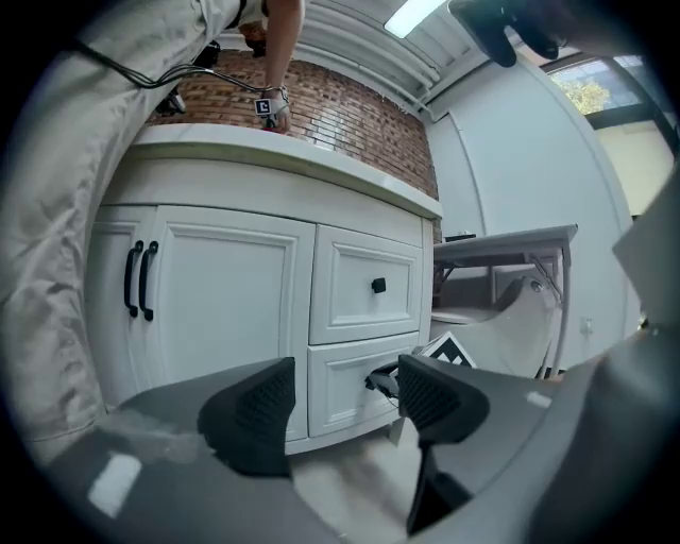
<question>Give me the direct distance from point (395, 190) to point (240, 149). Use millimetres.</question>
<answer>Just about 311 mm.</answer>
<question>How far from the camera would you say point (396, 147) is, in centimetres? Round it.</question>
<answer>The camera is 102 cm from point (396, 147).</answer>
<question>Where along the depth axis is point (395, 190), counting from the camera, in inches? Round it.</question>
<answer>Point (395, 190) sits about 13 in away.</answer>
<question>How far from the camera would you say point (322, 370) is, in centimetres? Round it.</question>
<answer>Roughly 27 cm.</answer>
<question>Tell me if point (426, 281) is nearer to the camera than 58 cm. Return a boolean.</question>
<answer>True</answer>
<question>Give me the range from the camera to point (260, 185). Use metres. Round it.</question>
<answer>About 0.24 m from the camera.</answer>
